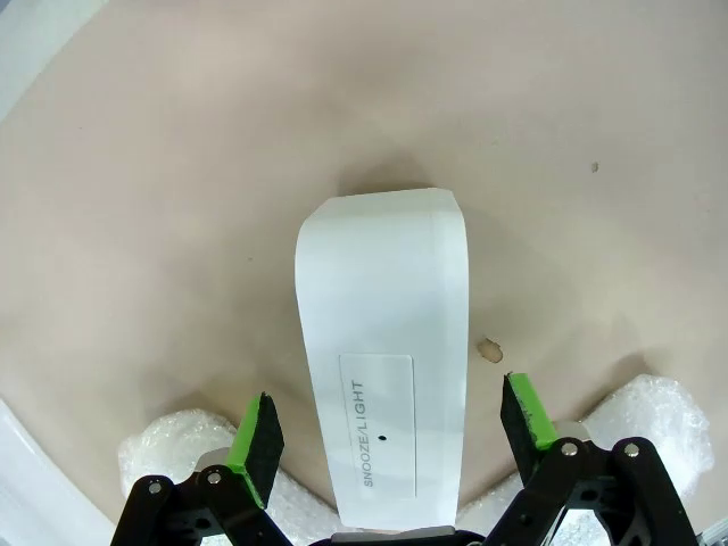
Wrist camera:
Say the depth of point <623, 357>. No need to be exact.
roughly 0.19m

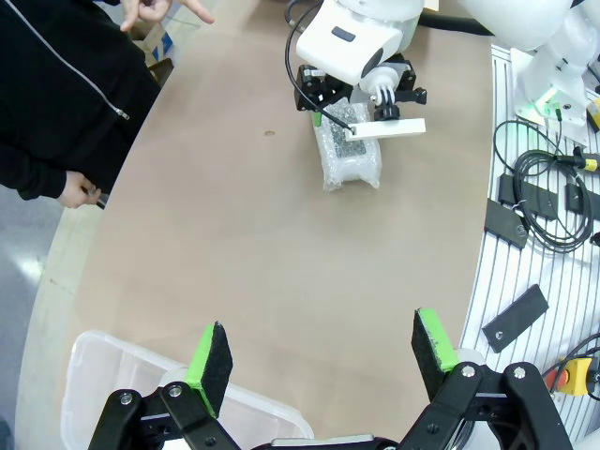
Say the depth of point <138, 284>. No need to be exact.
roughly 0.48m

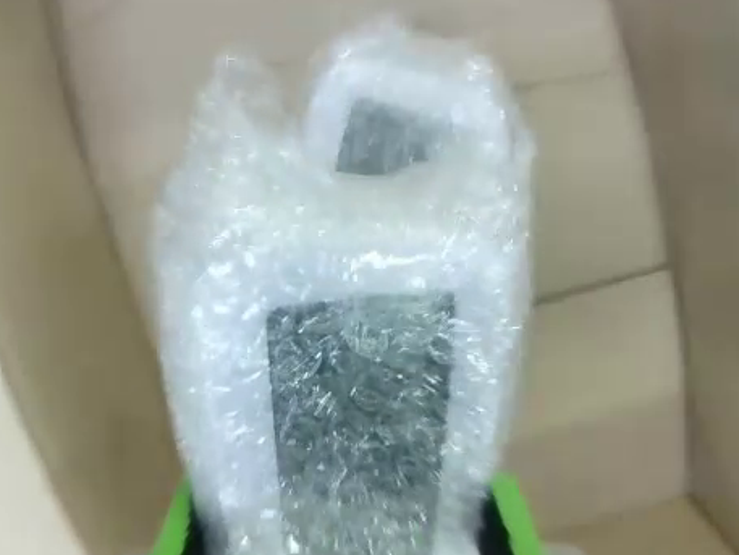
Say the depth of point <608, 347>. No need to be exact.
roughly 0.26m

